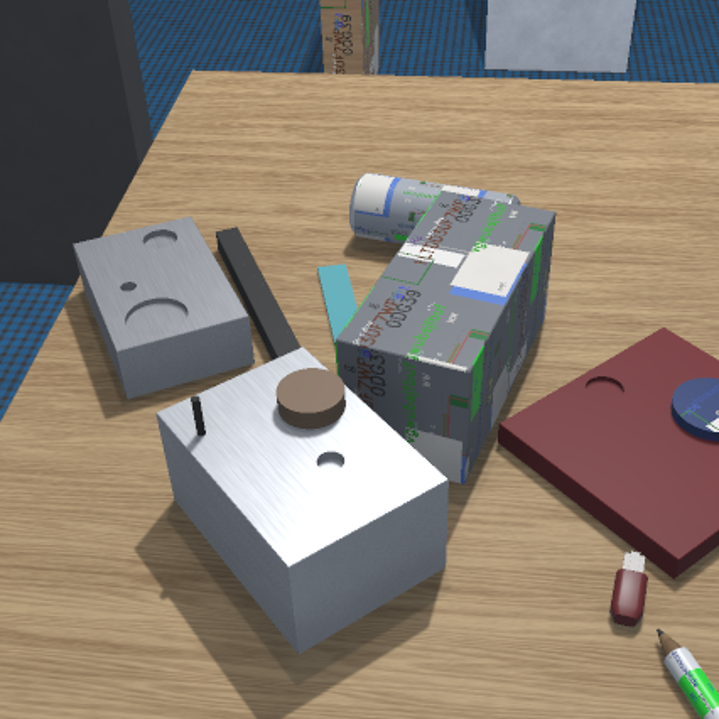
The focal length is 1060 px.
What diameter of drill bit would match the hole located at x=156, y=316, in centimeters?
4.4
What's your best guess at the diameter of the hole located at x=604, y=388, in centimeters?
2.6
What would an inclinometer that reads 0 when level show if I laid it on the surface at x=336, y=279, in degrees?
0
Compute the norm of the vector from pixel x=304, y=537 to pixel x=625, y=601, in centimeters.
18.6
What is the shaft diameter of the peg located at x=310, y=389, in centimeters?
4.0
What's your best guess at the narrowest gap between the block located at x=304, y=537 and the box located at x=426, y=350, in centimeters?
0.6
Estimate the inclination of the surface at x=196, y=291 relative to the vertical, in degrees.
90
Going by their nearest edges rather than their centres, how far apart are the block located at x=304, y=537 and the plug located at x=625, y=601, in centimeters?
9.7
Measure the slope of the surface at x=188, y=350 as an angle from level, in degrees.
90
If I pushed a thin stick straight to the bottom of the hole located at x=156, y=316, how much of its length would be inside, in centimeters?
0.4
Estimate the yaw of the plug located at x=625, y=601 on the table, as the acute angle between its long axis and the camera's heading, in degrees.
19
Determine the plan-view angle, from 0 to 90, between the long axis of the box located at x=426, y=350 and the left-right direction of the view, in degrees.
67
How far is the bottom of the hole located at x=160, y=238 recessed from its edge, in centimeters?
0.5
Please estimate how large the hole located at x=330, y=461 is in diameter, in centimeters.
1.6
